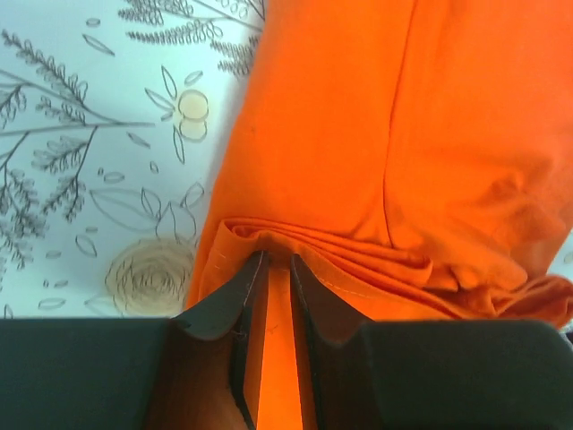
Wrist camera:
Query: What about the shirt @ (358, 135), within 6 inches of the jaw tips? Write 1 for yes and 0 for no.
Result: 1
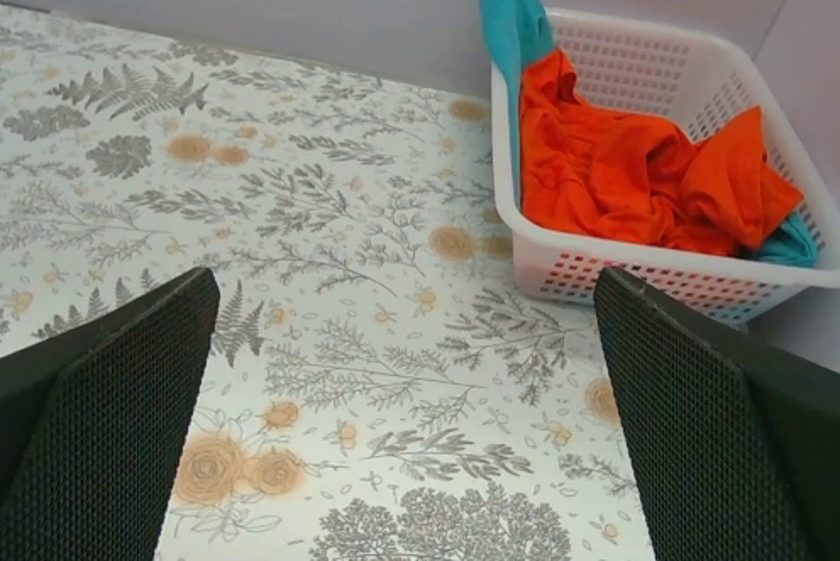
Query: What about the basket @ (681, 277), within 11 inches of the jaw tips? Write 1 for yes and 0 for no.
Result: 0
